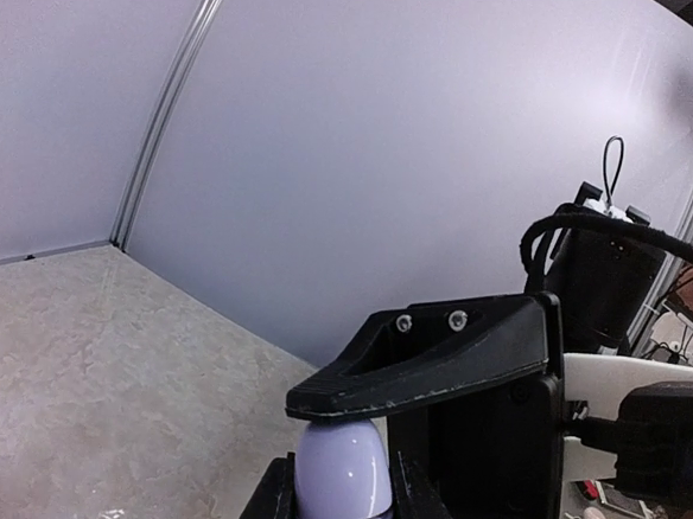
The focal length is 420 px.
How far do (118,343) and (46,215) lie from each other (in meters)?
0.31

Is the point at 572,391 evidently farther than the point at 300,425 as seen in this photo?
No

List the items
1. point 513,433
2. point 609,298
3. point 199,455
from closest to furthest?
point 513,433 → point 609,298 → point 199,455

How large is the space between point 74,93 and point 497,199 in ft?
2.42

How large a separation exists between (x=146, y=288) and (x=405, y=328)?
2.181 feet

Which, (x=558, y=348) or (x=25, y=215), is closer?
(x=558, y=348)

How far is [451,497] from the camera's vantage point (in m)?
0.14

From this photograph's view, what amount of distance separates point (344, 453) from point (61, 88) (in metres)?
0.70

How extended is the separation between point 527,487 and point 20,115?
2.336 ft

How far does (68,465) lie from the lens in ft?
0.97

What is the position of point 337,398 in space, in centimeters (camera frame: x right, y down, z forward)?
(-0.2, 2.9, 8.4)

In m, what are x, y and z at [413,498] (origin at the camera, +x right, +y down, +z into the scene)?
(0.013, 0.046, 0.071)

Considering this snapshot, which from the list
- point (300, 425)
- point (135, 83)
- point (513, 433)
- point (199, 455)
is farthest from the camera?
point (135, 83)

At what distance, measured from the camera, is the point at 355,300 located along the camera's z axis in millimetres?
762

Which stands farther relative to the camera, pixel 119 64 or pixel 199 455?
pixel 119 64

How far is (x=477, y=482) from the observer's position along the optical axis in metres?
0.13

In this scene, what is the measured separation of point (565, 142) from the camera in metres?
0.65

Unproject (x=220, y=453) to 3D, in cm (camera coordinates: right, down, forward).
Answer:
(-14.1, 21.7, 42.0)

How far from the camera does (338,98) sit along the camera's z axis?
2.354 feet

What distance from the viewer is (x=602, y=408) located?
12.4cm

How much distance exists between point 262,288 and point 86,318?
35.1 centimetres

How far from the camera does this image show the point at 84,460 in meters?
0.31

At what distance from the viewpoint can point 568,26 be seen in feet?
2.00
